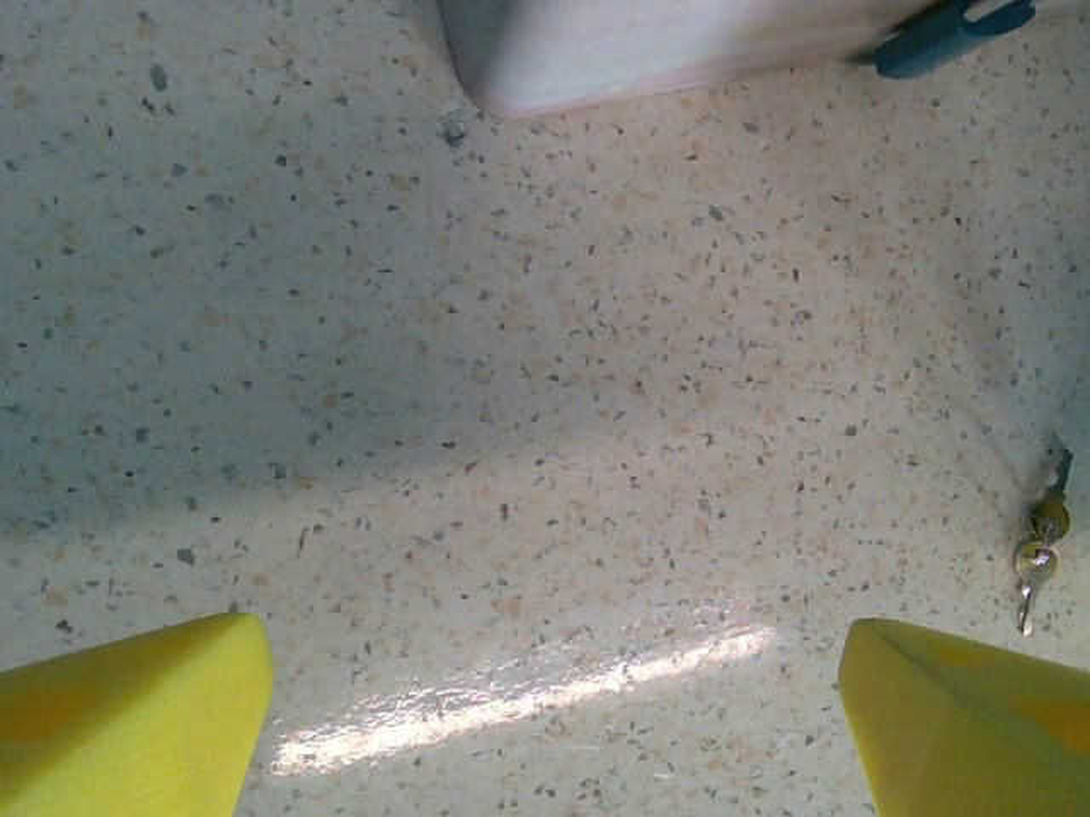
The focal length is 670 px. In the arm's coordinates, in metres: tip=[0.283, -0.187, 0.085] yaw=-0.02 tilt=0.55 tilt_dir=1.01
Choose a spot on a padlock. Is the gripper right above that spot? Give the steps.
Padlock: at (944, 36)
Going straight down, the gripper lands at: (466, 542)
Gap right in the image ≈ 0.110 m
Gap up in the image ≈ 0.123 m
Image right, in the arm's axes = (cos(yaw), sin(yaw)) = (cos(-0.02), sin(-0.02)) = (1.000, -0.020)
Image up, in the arm's axes = (-sin(yaw), cos(yaw)) = (0.020, 1.000)
Move = gap right * image right + gap up * image up = 0.110 * (1.000, -0.020) + 0.123 * (0.020, 1.000) = (0.112, 0.121) m
Target = tip + move = (0.283, -0.187) + (0.112, 0.121) = (0.395, -0.066) m
Distance to move = sqrt(0.112^2 + 0.121^2) = 0.165 m
Lined up (within 0.02 m)? 0.165 >= 0.02, so no
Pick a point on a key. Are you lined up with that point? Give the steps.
Key: at (1034, 548)
Going straight down, the gripper lands at: (466, 542)
Gap right in the image ≈ 0.184 m
Gap up in the image ≈ -0.012 m
Image right, in the arm's axes = (cos(yaw), sin(yaw)) = (cos(-0.02), sin(-0.02)) = (1.000, -0.020)
Image up, in the arm's axes = (-sin(yaw), cos(yaw)) = (0.020, 1.000)
Move = gap right * image right + gap up * image up = 0.184 * (1.000, -0.020) + (-0.012) * (0.020, 1.000) = (0.184, -0.016) m
Target = tip + move = (0.283, -0.187) + (0.184, -0.016) = (0.467, -0.203) m
Distance to move = sqrt(0.184^2 + (-0.016)^2) = 0.185 m
Lined up (within 0.02 m)? 0.185 >= 0.02, so no
